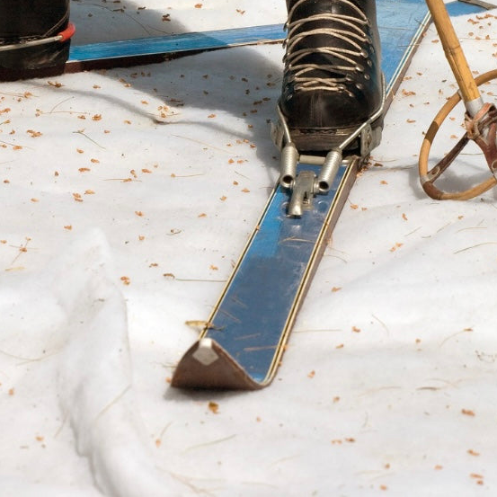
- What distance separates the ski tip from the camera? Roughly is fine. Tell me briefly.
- Close to 1.5 m.
